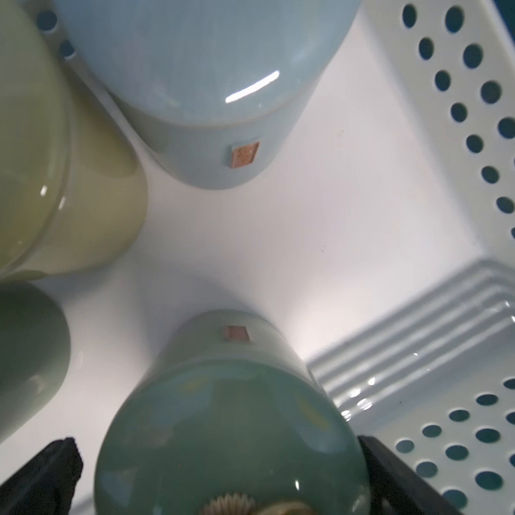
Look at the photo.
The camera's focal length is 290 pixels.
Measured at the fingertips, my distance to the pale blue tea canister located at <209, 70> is 10 centimetres.
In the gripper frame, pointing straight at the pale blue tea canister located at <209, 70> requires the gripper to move up.
